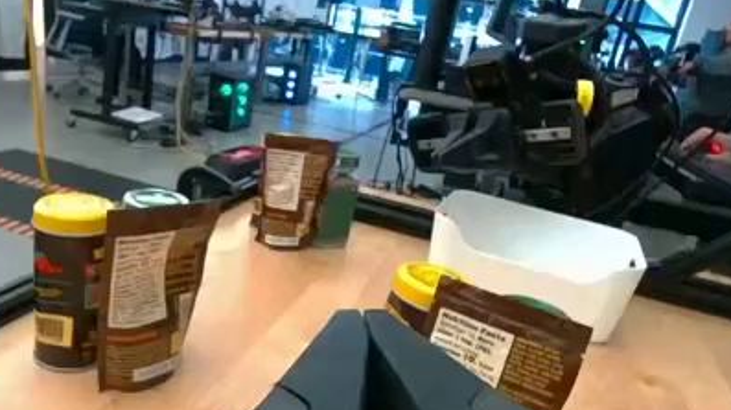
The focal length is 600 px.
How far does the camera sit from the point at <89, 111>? The point at <89, 111> sits about 162.0 in away.
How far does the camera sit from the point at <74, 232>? The point at <74, 232> sits about 13.2 in away.
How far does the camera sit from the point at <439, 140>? The point at <439, 140> sits about 25.5 in away.
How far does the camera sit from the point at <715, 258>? The point at <715, 258> sits about 27.3 in away.
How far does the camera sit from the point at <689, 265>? The point at <689, 265> sits about 27.6 in away.
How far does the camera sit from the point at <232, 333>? The point at <232, 333> sits about 17.7 in away.
